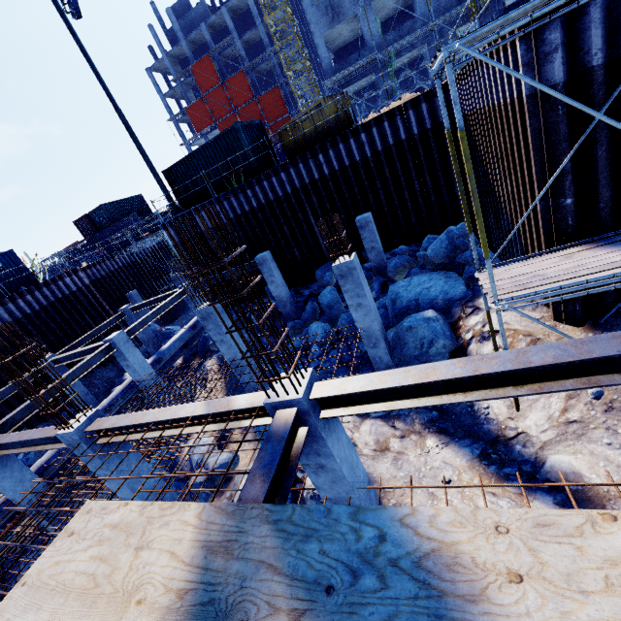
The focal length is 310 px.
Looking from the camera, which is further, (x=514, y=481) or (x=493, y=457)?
(x=493, y=457)

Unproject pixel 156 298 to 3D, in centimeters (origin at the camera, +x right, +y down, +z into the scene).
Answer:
(-874, -69, 1764)

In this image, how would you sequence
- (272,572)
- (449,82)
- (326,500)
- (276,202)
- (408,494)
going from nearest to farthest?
(272,572) < (449,82) < (326,500) < (408,494) < (276,202)

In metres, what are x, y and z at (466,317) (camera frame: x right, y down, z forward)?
(4.50, 0.21, 8.97)

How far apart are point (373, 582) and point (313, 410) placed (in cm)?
216

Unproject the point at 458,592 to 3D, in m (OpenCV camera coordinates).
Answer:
(0.89, 1.69, 1.86)

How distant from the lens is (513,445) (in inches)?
242

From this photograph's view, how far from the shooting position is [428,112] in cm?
1225

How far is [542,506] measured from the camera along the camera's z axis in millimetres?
5000

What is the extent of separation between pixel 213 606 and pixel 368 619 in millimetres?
1210

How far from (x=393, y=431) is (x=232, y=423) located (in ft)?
14.8

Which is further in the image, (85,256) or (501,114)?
(85,256)

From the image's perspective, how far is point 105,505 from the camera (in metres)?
3.86

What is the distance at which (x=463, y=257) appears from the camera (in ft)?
34.3

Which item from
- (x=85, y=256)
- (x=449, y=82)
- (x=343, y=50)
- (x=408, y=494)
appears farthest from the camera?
(x=85, y=256)

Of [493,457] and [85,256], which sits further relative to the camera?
[85,256]

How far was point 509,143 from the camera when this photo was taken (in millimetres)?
7152

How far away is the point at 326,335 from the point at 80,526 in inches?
382

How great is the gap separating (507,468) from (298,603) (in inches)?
212

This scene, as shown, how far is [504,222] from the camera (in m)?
9.73

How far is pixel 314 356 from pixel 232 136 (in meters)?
11.7

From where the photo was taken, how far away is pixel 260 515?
2.85m

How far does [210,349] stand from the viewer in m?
19.2
